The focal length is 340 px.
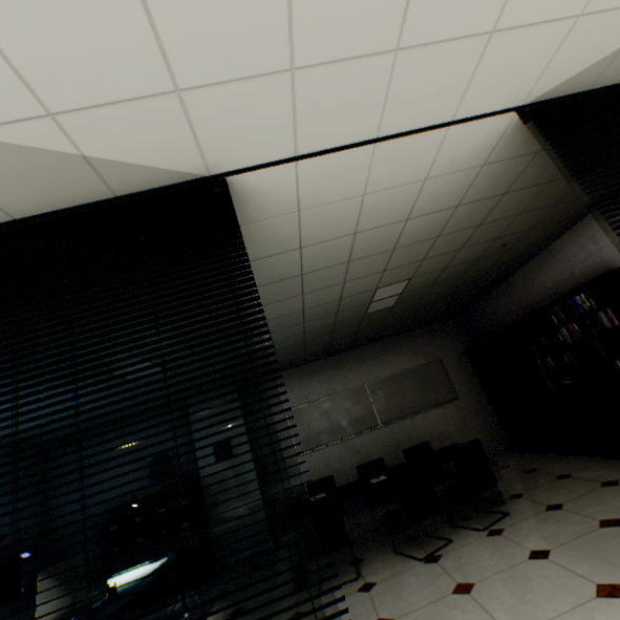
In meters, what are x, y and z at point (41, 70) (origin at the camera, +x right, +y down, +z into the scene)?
(-0.96, -0.86, 1.22)

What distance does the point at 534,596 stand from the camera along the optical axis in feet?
8.01

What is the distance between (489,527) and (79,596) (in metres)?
4.07

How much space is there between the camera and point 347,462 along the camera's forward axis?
266 inches

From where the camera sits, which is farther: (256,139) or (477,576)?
(477,576)

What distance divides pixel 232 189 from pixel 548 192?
3.22m

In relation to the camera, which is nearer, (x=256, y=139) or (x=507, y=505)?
(x=256, y=139)

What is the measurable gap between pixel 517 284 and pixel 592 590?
15.2ft

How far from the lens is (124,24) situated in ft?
3.81

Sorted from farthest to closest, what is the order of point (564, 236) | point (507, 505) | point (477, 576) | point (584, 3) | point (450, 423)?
point (450, 423) > point (564, 236) > point (507, 505) > point (477, 576) > point (584, 3)

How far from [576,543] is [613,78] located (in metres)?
3.64

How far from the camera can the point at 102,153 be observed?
1.57 metres

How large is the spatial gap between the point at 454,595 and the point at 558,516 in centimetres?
156

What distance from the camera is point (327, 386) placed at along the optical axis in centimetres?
729

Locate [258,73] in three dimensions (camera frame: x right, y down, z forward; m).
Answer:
(-0.22, -1.02, 1.44)

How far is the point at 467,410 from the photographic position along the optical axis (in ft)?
23.3

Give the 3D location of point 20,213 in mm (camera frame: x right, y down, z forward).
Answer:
(-1462, -491, 1739)

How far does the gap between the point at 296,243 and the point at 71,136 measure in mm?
1620

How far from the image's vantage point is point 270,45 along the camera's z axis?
53.1 inches

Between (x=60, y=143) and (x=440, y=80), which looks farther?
(x=440, y=80)

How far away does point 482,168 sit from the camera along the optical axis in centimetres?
259

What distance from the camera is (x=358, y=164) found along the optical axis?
84.0 inches

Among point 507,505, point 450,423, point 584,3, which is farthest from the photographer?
point 450,423
